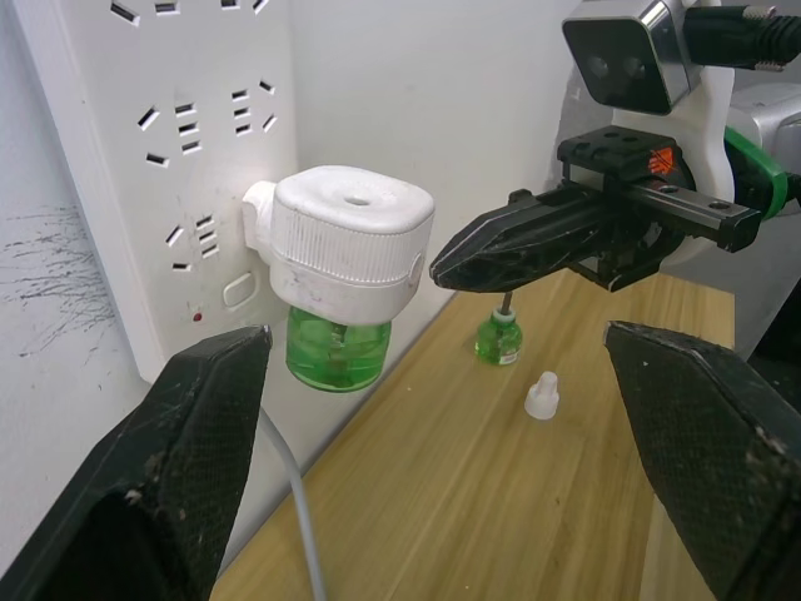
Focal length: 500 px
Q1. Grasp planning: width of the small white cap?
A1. 0.028 metres

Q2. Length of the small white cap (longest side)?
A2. 0.040 metres

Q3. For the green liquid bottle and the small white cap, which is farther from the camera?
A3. The small white cap

